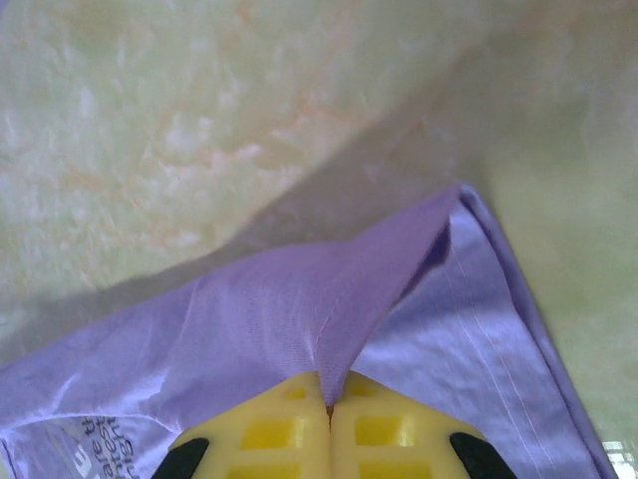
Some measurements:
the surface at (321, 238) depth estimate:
18.0 cm
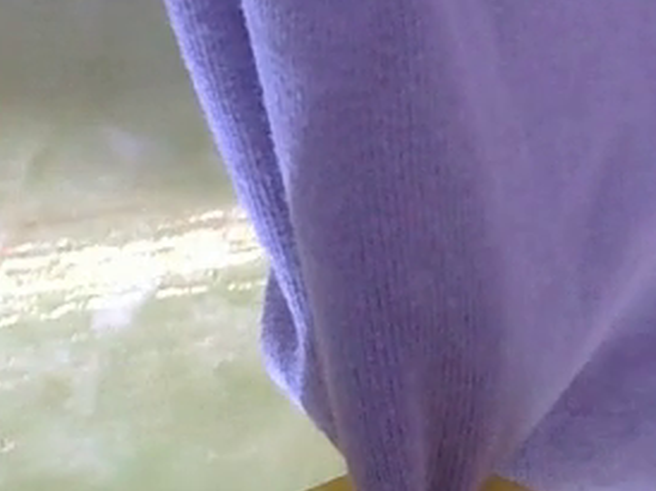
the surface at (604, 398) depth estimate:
17.9 cm
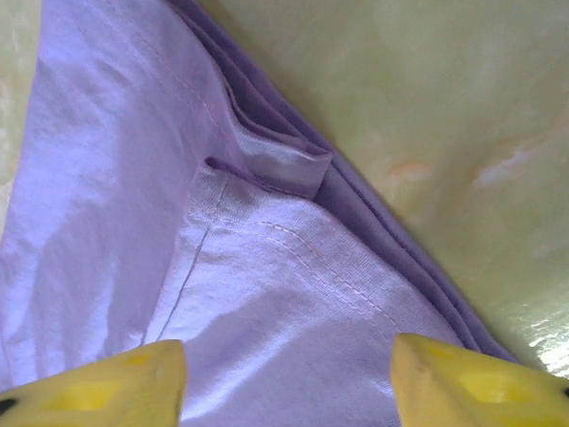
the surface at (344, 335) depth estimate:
13.0 cm
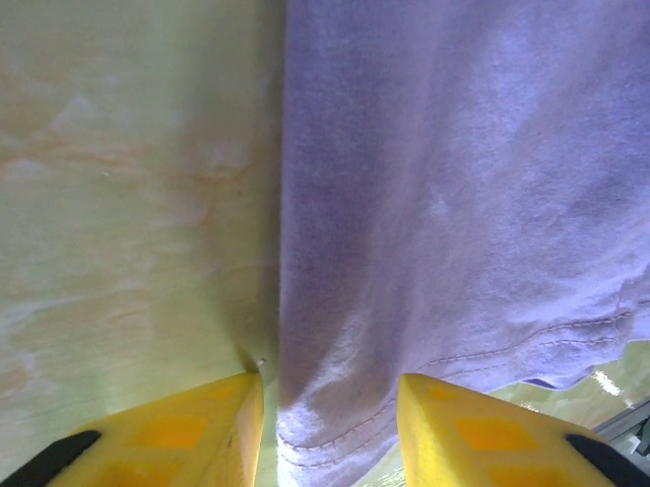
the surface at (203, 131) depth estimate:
6.0 cm
